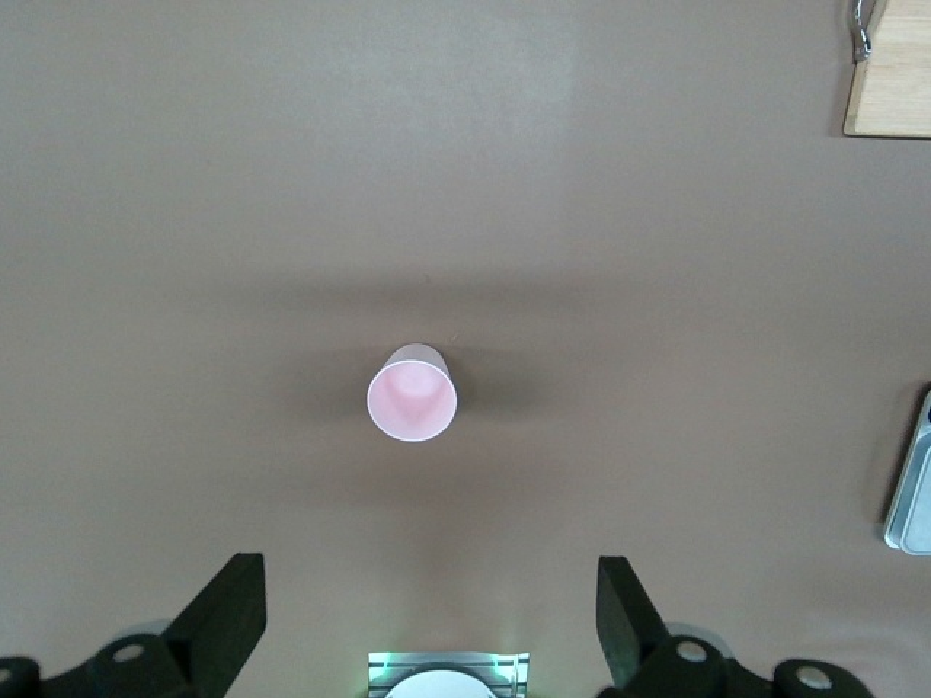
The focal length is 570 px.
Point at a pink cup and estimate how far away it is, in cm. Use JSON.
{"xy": [412, 393], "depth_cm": 55.6}
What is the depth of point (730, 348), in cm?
56.6
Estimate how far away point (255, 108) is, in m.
0.473
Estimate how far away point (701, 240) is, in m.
0.528
